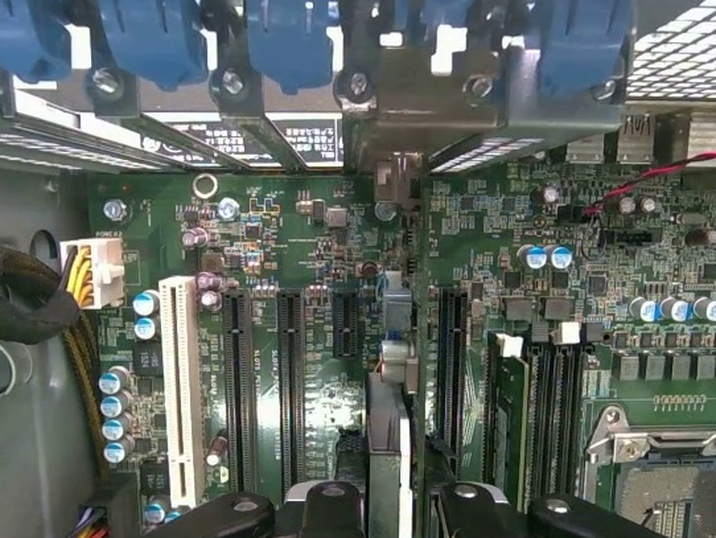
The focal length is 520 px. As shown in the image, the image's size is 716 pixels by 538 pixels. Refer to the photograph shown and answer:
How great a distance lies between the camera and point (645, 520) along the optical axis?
0.21 meters

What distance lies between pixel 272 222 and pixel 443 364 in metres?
0.08

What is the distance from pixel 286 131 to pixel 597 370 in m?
0.15

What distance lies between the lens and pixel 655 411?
206 mm

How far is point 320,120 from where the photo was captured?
0.640 feet

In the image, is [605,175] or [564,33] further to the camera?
[605,175]

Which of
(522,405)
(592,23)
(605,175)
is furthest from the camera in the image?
(605,175)

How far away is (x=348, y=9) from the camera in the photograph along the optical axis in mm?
80

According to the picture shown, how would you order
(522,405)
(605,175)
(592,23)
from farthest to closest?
(605,175), (522,405), (592,23)

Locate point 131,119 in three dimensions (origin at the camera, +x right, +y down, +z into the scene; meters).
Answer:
(-0.039, -0.026, 0.090)

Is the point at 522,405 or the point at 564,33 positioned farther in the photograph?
the point at 522,405

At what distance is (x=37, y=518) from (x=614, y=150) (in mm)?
234

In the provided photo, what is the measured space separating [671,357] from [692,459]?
4.6 cm

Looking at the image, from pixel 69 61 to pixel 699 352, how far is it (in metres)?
0.23

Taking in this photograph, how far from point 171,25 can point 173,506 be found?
178 mm

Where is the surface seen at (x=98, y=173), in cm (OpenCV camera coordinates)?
(-9.5, -3.5, 19.1)

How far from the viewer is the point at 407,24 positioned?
8.1 cm

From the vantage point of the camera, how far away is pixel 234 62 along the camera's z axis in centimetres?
8.3

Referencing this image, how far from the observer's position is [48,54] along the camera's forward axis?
0.07 metres

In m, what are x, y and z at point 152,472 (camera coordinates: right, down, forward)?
(-0.081, 0.080, 0.202)

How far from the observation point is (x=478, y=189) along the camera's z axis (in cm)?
19.7

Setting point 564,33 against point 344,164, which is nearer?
point 564,33

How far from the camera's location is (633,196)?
19.6cm
